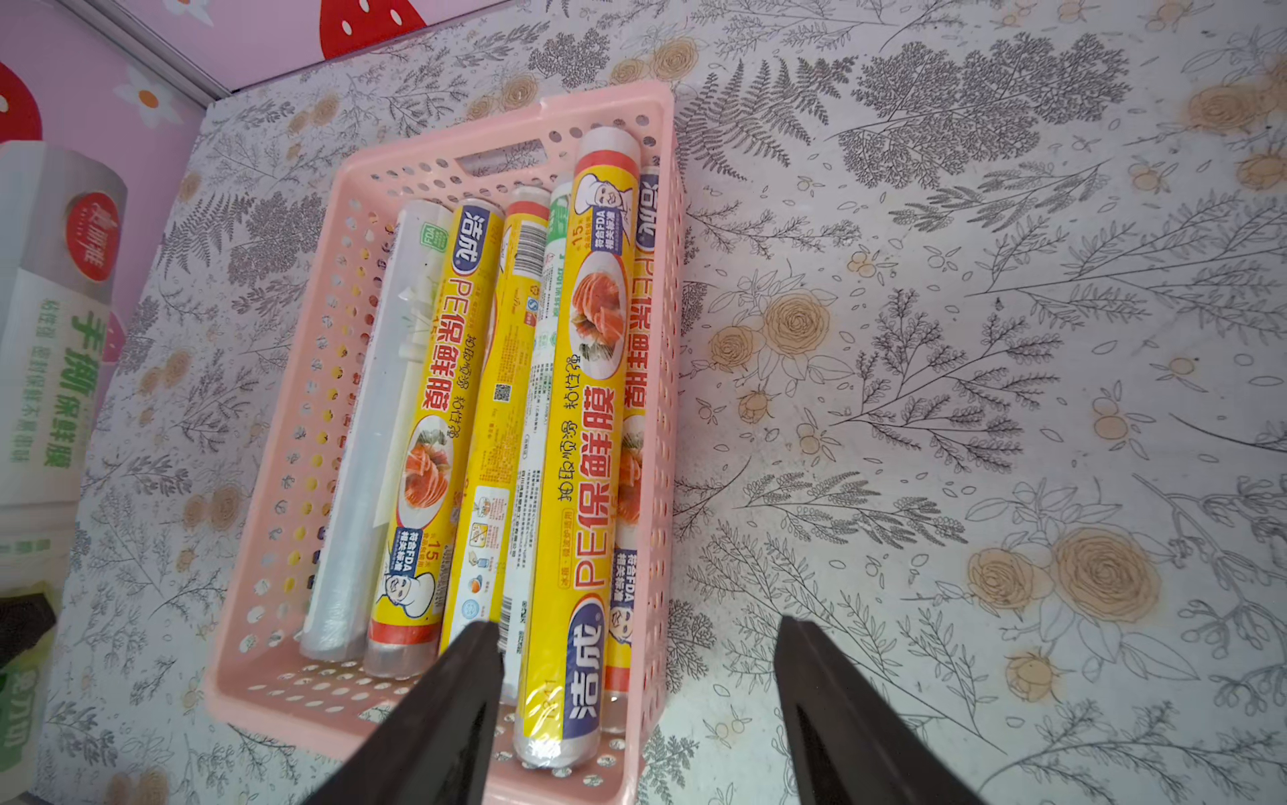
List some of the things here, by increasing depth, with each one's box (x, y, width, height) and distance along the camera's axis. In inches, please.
pink plastic basket: [206, 82, 478, 722], 10.4 in
clear plastic wrap roll: [300, 200, 152, 461], 11.1 in

